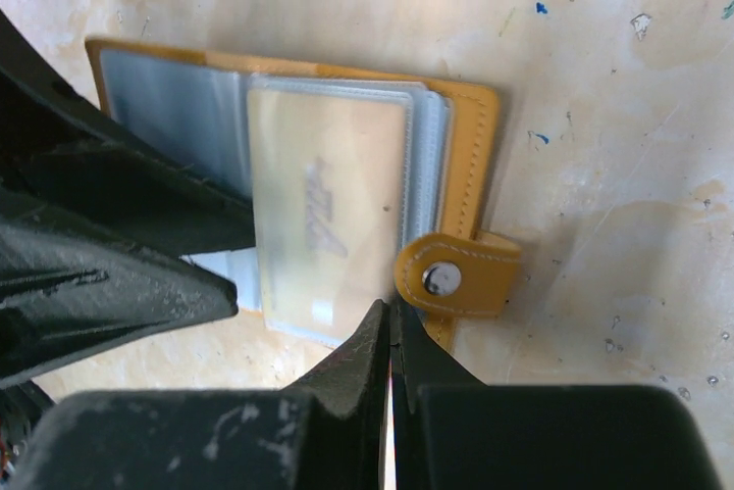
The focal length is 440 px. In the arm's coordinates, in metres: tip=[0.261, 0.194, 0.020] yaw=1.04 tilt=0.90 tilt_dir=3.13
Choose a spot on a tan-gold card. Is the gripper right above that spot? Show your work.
Tan-gold card: pixel (327, 132)
Going straight down, the gripper lands at: (407, 302)
Error right in the picture: about -0.013 m
Error up in the picture: about 0.056 m
Picture right, in the arm's axes = (cos(yaw), sin(yaw)) = (cos(1.04), sin(1.04)) = (0.506, 0.862)
Picture up, in the arm's axes = (-sin(yaw), cos(yaw)) = (-0.862, 0.506)
Move = error right * picture right + error up * picture up = -0.013 * (0.506, 0.862) + 0.056 * (-0.862, 0.506) = (-0.055, 0.017) m
New position = tip + move = (0.261, 0.194) + (-0.055, 0.017) = (0.206, 0.211) m
Distance to move = sqrt((-0.055)^2 + 0.017^2) = 0.058 m
Lined up (within 0.02 m)? 0.058 >= 0.02, so no
